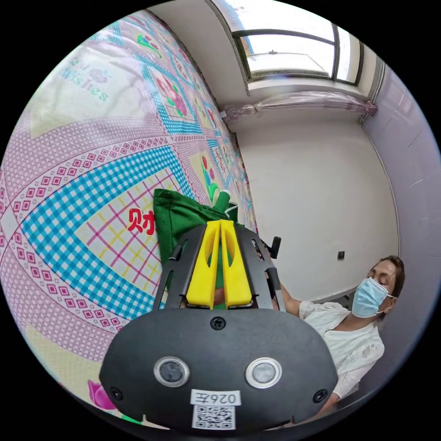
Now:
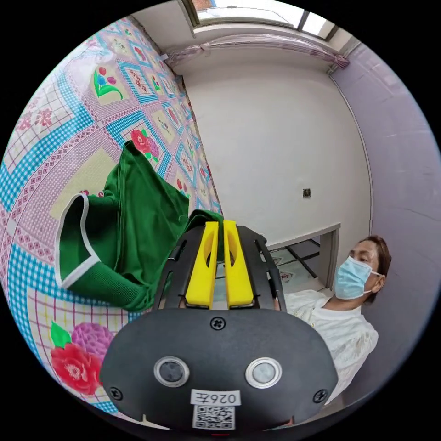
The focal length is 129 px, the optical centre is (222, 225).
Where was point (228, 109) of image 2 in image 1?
[277, 171]
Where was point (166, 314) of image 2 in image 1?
on the gripper
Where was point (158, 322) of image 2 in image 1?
on the gripper
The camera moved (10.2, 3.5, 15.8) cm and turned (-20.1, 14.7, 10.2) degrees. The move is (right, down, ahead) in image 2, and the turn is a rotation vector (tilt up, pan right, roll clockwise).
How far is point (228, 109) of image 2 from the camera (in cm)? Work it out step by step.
Match in image 1: (277, 171)
Lens distortion: too large to triangulate
Depth by eye ≈ 116.4 cm
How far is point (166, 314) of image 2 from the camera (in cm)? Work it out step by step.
Match in image 1: it moves with the camera, so can't triangulate
Depth by eye ≈ 4.8 cm
